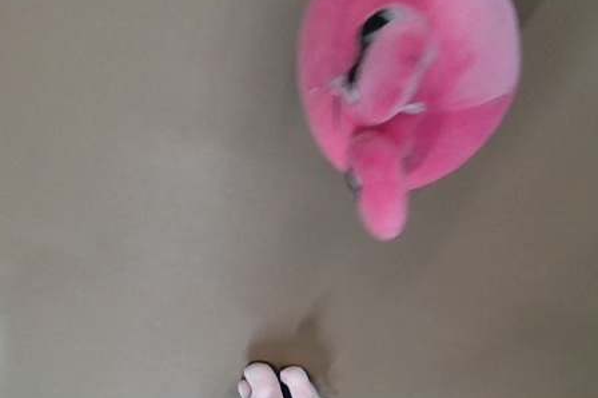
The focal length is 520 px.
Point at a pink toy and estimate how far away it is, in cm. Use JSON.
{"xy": [409, 54], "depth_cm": 24.7}
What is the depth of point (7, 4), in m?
0.412
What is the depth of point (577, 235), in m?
0.550
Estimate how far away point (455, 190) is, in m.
0.517
